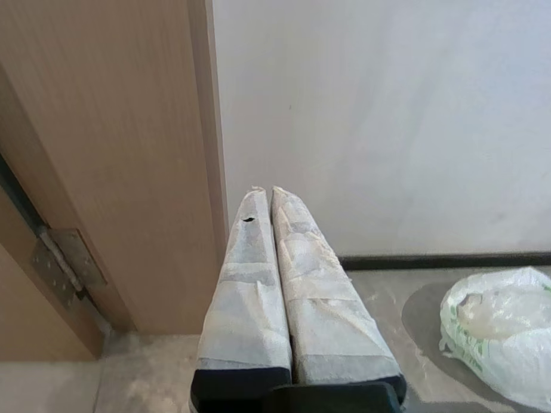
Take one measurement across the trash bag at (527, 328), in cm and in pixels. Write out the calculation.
Physical size ≈ 22.8 cm
Endpoints: (527, 267), (527, 405)
Size in pixels = 405 - 267 = 138 px
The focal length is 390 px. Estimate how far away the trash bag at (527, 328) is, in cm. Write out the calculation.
Distance = focal length × physical size / size in pixels = 390 × 22.8 / 138 = 64.4 cm
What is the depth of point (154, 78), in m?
0.362
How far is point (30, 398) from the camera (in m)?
0.719
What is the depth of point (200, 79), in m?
0.366
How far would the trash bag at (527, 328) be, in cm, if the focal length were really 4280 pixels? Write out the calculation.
Distance = focal length × physical size / size in pixels = 4280 × 22.8 / 138 = 707.1 cm
